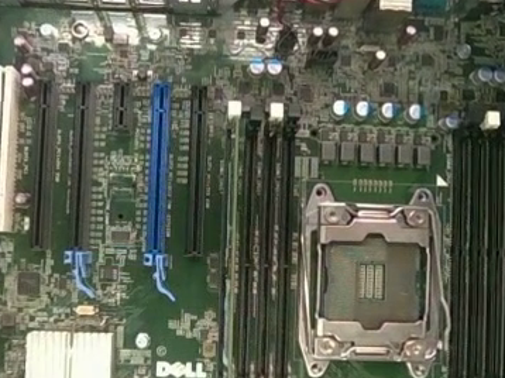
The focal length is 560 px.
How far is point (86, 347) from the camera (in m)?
0.291
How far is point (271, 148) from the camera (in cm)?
30.3
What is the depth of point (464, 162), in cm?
30.4
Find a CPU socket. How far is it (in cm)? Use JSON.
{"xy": [371, 257], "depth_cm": 30.1}
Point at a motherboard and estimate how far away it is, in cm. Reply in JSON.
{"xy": [241, 215], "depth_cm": 30.2}
